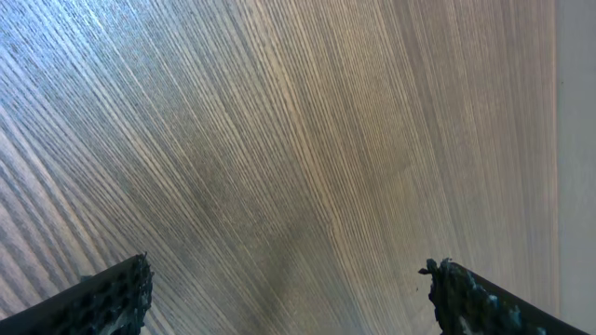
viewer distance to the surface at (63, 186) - 144 millimeters
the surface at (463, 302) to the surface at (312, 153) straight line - 143 millimeters
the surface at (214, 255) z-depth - 189 millimeters
